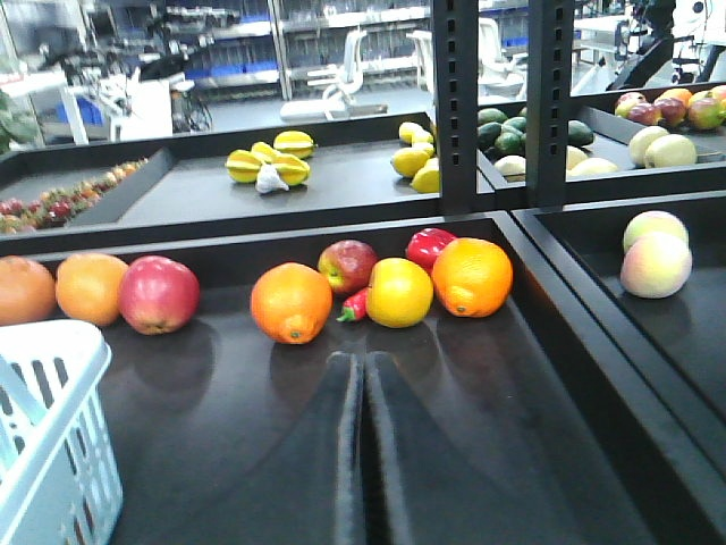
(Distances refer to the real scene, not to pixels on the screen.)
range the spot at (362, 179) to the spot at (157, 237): 0.473 m
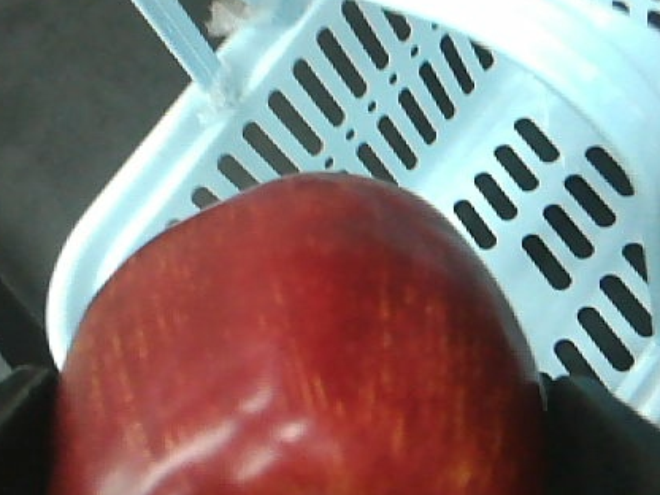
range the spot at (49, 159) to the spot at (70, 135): 0.022 m
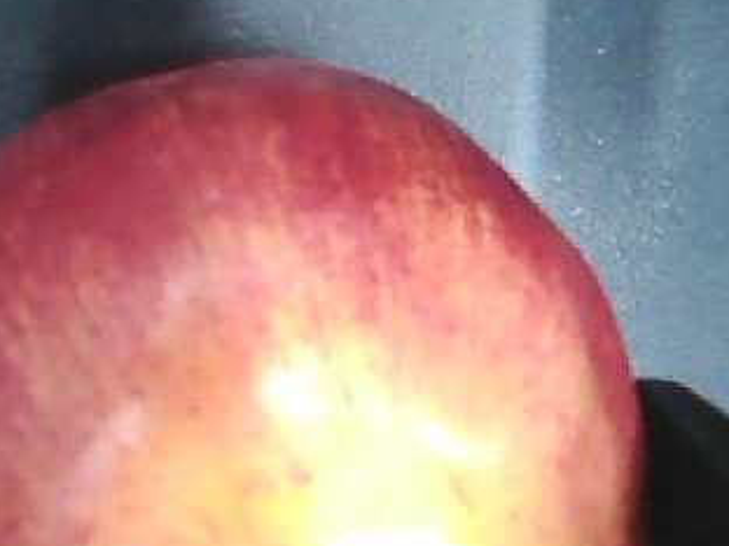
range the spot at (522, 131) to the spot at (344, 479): 0.071 m
